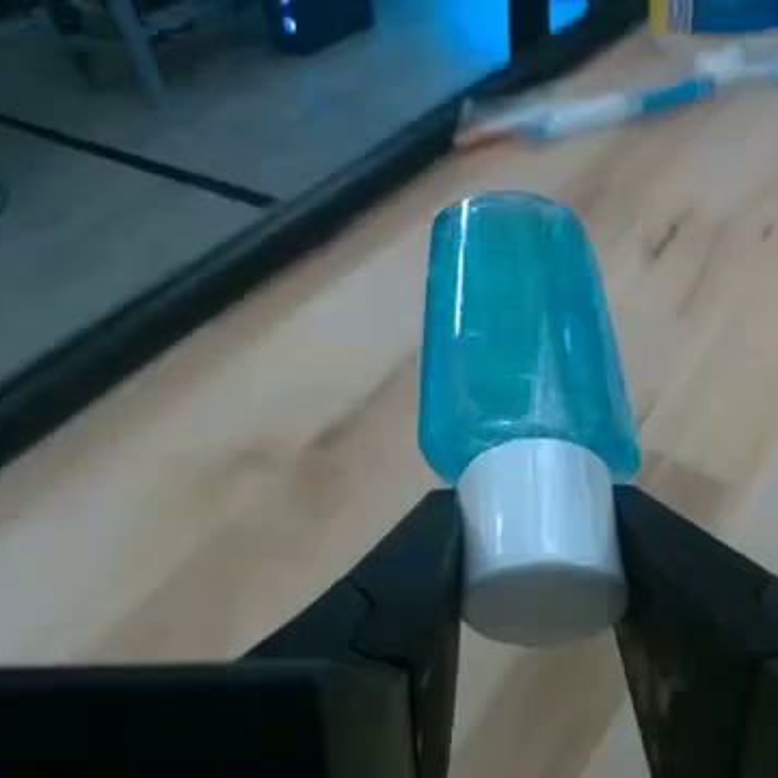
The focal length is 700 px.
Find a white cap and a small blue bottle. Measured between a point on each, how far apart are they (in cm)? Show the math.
White cap: at (543, 562), depth ~ 8.6 cm
Small blue bottle: at (528, 428), depth ~ 10.0 cm
Difference in the image plane ~ 1.6 cm
Depth difference = 10.0 - 8.6 = 1.4 cm
Distance = sqrt(difference in the image plane**2 + depth difference**2) = sqrt(1.6**2 + 1.4**2) = 2.1 cm
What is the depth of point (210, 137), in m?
2.819
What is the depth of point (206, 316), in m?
0.305
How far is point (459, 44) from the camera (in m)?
3.230
